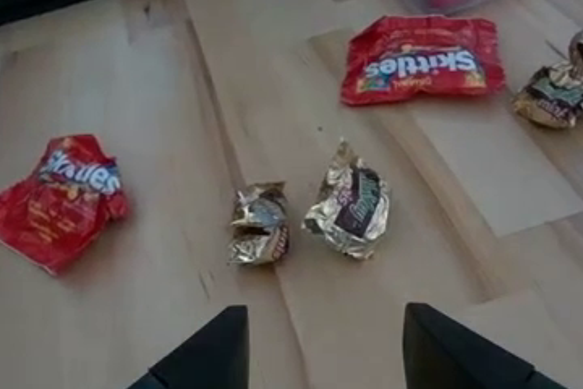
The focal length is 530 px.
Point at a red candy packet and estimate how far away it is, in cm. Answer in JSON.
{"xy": [44, 216], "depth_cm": 25.3}
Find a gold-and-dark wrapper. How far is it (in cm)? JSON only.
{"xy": [347, 218], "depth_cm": 21.6}
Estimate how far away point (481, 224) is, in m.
0.224
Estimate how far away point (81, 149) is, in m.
0.268
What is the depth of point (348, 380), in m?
0.192
